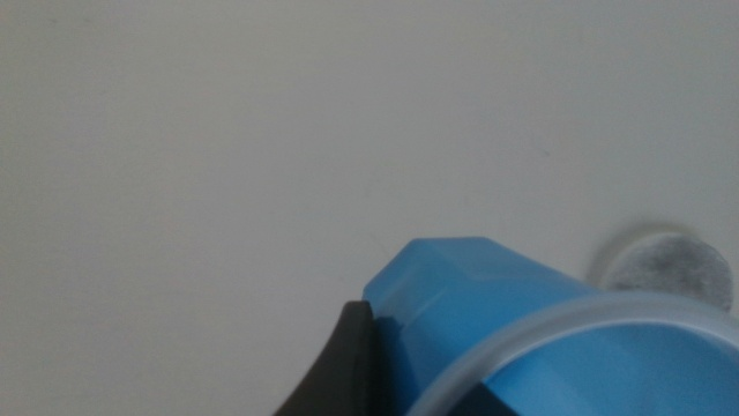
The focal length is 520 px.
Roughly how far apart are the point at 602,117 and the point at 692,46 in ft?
0.234

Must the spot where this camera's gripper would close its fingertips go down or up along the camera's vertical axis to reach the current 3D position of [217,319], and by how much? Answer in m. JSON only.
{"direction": "down", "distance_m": 0.027}

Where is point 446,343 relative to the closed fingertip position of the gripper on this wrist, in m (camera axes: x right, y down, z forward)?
(0.025, 0.026, 0.094)

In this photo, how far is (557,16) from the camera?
0.289 meters

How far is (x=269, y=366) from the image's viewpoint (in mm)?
276

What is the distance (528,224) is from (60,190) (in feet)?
0.792

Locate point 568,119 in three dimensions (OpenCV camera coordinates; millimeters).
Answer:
(109, -51, 295)

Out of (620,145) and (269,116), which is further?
(620,145)

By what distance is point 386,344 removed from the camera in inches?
4.14

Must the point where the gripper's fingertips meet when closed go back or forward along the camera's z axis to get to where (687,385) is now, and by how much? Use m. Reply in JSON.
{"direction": "forward", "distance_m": 0.078}

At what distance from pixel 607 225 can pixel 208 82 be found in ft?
0.764

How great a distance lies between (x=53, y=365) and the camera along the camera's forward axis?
0.257 metres

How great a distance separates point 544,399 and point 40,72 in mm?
258

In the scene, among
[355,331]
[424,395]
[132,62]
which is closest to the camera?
[424,395]

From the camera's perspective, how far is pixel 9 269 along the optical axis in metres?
0.250

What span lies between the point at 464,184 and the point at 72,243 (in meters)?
0.201

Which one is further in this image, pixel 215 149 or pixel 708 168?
pixel 708 168

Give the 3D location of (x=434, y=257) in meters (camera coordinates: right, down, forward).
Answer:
(0.033, 0.025, 0.285)

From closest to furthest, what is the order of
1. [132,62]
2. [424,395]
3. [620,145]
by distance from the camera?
1. [424,395]
2. [132,62]
3. [620,145]

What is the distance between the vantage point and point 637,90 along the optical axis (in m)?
0.302

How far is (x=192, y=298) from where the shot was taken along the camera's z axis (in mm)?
266

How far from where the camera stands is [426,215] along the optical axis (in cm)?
28.5

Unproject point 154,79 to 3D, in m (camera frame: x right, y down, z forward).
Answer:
(-0.107, -0.064, 0.254)

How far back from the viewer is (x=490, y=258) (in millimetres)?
292

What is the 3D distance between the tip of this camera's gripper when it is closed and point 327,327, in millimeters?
167

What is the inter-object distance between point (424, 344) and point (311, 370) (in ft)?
0.074
